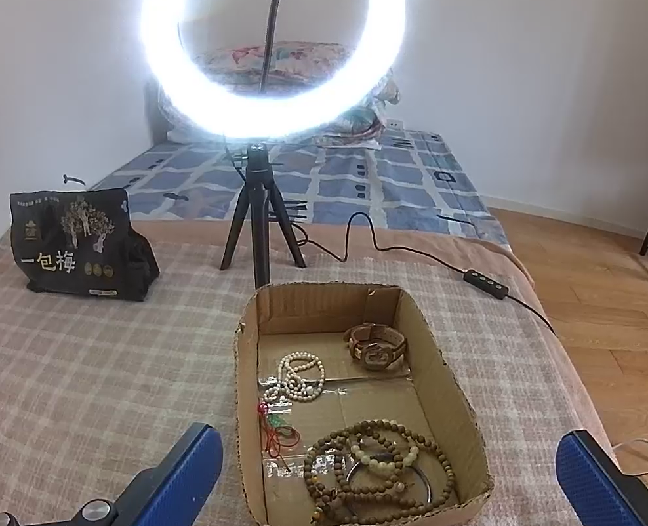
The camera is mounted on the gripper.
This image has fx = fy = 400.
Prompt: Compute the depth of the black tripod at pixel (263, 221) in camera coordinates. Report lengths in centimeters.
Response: 47.1 centimeters

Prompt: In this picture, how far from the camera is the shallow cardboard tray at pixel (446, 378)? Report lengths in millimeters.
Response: 327 millimeters

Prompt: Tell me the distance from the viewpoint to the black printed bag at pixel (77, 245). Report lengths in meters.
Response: 0.477 meters

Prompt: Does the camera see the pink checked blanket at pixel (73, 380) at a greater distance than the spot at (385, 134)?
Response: no

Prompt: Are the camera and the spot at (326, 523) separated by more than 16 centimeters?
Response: yes

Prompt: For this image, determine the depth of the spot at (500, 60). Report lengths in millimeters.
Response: 1446 millimeters

